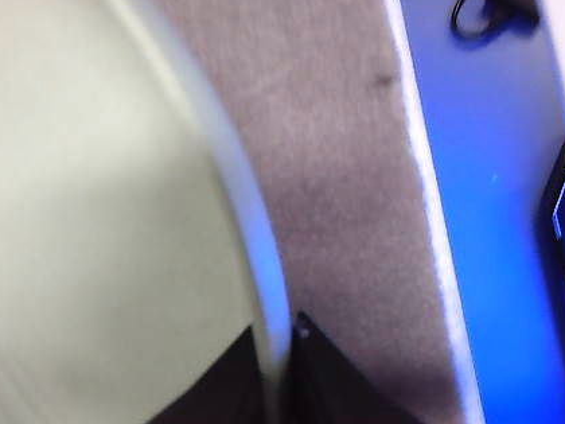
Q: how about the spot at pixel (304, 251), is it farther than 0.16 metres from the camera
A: Yep
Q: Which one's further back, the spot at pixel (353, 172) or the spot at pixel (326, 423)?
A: Comparing the spot at pixel (326, 423) and the spot at pixel (353, 172), the more distant object is the spot at pixel (353, 172).
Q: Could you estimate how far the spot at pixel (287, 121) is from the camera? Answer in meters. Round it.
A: By my estimate, the spot at pixel (287, 121) is 0.25 metres from the camera.
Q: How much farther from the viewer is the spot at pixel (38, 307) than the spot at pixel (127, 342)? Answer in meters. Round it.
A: From the camera, the spot at pixel (38, 307) is more distant than the spot at pixel (127, 342) by 0.03 metres.
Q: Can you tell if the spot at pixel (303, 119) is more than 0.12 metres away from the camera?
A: Yep
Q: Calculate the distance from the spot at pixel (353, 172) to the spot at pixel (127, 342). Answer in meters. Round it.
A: The 3D distance between the spot at pixel (353, 172) and the spot at pixel (127, 342) comes to 0.11 metres.
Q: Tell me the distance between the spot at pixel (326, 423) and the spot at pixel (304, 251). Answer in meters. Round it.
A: The segment joining the spot at pixel (326, 423) and the spot at pixel (304, 251) has a length of 0.16 metres.
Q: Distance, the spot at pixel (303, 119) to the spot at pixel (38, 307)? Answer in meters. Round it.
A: The vector from the spot at pixel (303, 119) to the spot at pixel (38, 307) has a length of 0.12 metres.
